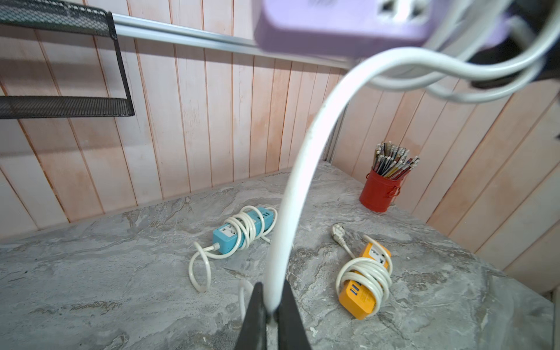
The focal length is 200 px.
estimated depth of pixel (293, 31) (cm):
9.8
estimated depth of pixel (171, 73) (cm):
44.9
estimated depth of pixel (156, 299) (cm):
33.8
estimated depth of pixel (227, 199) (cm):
57.5
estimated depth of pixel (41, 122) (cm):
35.7
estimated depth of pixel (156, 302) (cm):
33.3
